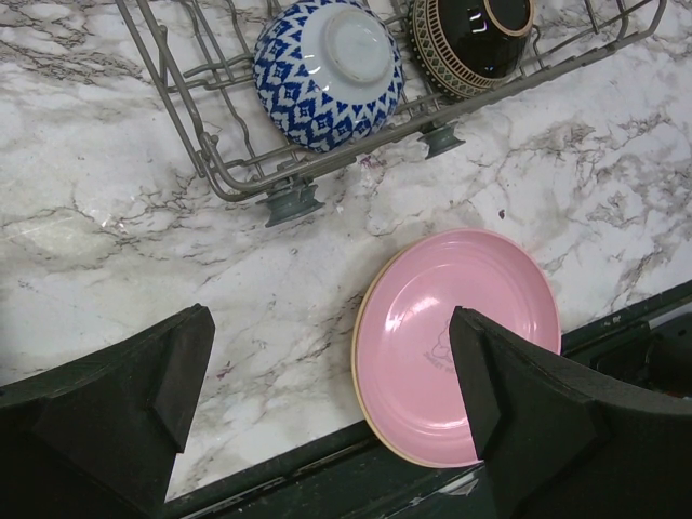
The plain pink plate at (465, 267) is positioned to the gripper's right.
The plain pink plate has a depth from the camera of 37.3 cm.
